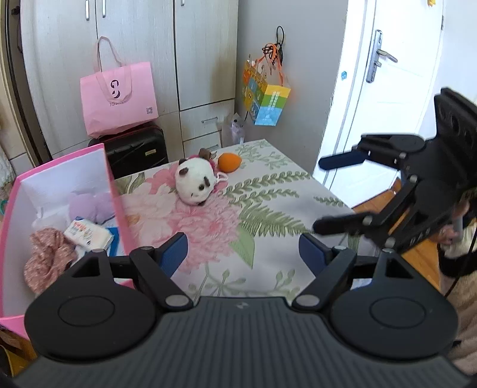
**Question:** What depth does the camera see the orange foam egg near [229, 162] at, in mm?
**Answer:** 458 mm

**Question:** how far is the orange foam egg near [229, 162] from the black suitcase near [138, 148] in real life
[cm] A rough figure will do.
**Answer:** 54 cm

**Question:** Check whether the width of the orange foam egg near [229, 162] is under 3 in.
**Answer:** yes

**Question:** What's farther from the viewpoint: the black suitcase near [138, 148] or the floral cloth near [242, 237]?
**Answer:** the black suitcase

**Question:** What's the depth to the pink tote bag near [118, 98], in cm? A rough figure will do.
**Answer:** 75 cm

